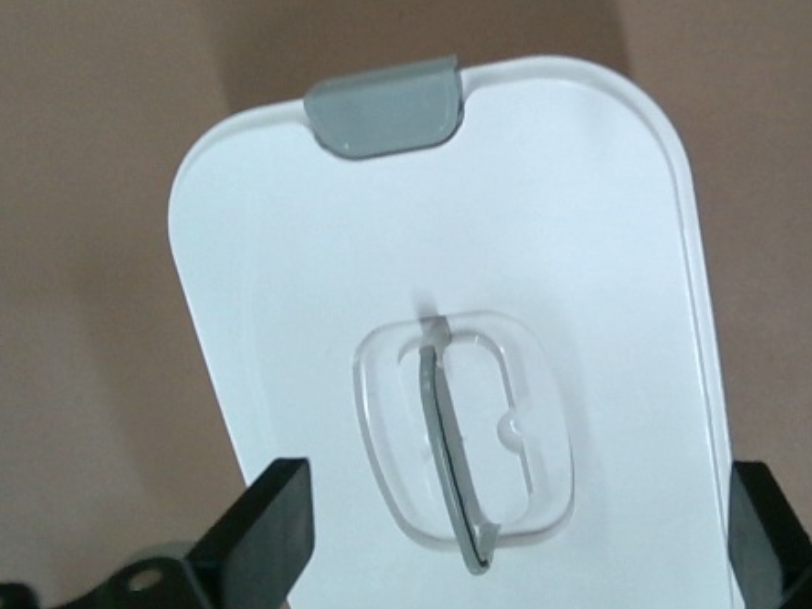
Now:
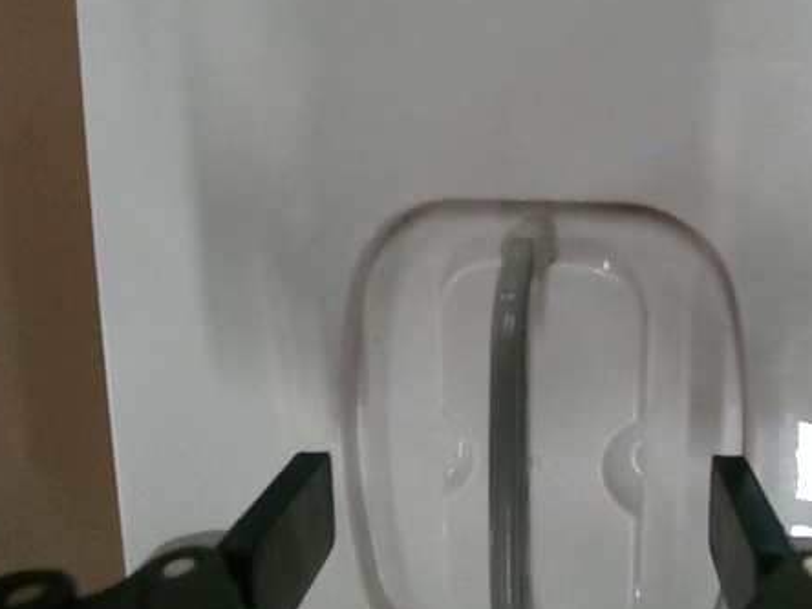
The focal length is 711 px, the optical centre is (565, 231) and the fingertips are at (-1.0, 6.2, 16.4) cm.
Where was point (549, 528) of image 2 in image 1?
[478, 468]
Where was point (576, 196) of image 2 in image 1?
[454, 311]
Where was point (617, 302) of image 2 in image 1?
[485, 356]
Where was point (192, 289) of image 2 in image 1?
[267, 388]
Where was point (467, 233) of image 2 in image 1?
[405, 336]
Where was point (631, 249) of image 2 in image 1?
[488, 328]
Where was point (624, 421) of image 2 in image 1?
[503, 410]
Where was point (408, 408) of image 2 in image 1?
[395, 423]
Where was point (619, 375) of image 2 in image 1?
[495, 389]
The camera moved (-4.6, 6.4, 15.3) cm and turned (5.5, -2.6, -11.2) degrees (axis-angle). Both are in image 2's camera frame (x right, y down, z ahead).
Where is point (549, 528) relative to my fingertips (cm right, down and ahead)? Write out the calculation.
Same point in image 1: (478, 468)
Lens distortion: small
With the camera's turn undone = (478, 468) rotated by (-5.5, 2.6, 11.2) degrees = (455, 525)
Parallax in x = 455 - 549 = -94 px
Pixels from centre = 455 - 565 = -110 px
Depth = (focal length × move right - pixels from centre × move ahead) / parallax = (711 × (-4.6) - (-110) × 15.3) / (-94) = (-3270.6 - (-1683)) / (-94) = -1587.6 / (-94) = 16.9 cm
Right of the camera = (x - centre x) × depth / focal length = (549 - 565) × 16.9 / 711 = -0.4 cm
Down from the camera = (y - centre y) × depth / focal length = (528 - 231) × 16.9 / 711 = 7.1 cm
Offset = (right, down, depth) - fingertips = (-0.4, 7.1, 16.9) - (-1.0, 6.2, 16.4) = (0.6, 0.9, 0.5) cm
Between the fingers? yes
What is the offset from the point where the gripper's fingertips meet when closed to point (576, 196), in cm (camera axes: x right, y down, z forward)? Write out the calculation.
Same point in image 1: (454, 311)
Lens distortion: small
With the camera's turn undone = (454, 311) rotated by (-5.5, 2.6, 11.2) degrees = (465, 360)
Parallax in y = 360 - 196 = 164 px
Pixels from centre = 360 - 231 = 129 px
Depth = (focal length × move down - pixels from centre × move ahead) / parallax = (711 × 6.4 - 129 × 15.3) / 164 = (4550.4 - 1973.7) / 164 = 2576.7 / 164 = 15.7 cm
Right of the camera = (x - centre x) × depth / focal length = (576 - 565) × 15.7 / 711 = 0.2 cm
Down from the camera = (y - centre y) × depth / focal length = (196 - 231) × 15.7 / 711 = -0.8 cm
Offset = (right, down, depth) - fingertips = (0.2, -0.8, 15.7) - (-1.0, 6.2, 16.4) = (1.2, -7.0, -0.7) cm
Between the fingers? no
